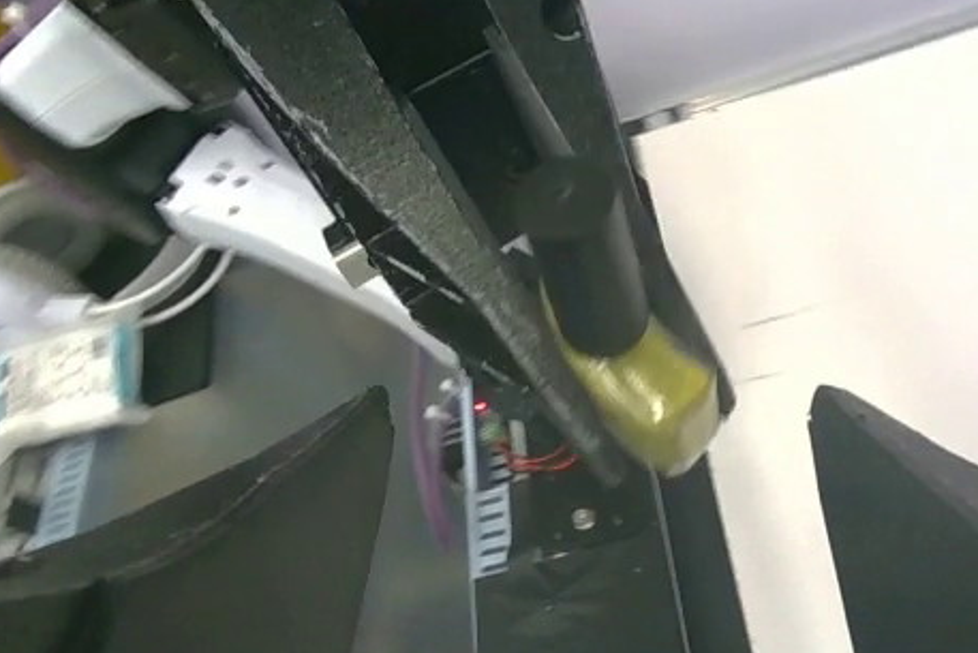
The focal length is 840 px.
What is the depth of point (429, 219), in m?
0.153
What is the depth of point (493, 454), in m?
0.577
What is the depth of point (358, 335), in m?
0.666
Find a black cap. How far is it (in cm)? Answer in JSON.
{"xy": [570, 213], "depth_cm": 11.4}
